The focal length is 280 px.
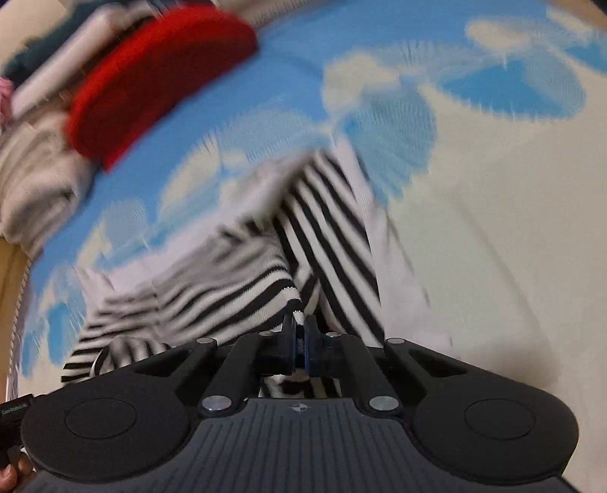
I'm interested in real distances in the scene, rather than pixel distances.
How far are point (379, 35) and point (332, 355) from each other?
22.99 inches

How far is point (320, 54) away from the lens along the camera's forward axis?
45.5 centimetres

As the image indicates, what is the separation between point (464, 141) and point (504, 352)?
20.7cm

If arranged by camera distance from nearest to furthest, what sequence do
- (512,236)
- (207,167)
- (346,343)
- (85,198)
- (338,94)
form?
(346,343)
(512,236)
(338,94)
(207,167)
(85,198)

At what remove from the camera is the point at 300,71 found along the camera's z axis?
1.477 feet

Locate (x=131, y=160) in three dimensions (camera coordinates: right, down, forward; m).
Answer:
(-0.448, -0.250, 0.622)

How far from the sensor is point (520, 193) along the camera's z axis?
0.193m

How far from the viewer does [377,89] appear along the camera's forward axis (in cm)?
33.2

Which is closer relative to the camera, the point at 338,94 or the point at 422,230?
the point at 422,230

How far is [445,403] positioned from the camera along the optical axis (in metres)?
0.053

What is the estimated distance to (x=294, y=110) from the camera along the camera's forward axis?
0.390m

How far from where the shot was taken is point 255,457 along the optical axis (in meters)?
0.041

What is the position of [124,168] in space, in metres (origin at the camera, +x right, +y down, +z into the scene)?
(-0.471, -0.230, 0.622)

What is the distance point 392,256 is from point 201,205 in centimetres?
27.5

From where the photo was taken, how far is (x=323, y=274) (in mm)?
232

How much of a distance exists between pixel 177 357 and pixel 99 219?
2.128ft

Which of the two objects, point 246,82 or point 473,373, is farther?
point 246,82

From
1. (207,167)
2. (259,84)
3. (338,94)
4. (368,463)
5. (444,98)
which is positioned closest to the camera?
(368,463)

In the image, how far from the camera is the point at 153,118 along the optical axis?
637 millimetres

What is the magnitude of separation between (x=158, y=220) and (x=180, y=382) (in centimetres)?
41.5

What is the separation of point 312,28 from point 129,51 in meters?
0.474

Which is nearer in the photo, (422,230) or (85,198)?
(422,230)

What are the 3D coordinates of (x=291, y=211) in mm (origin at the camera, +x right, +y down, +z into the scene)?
(-10, -43, 272)
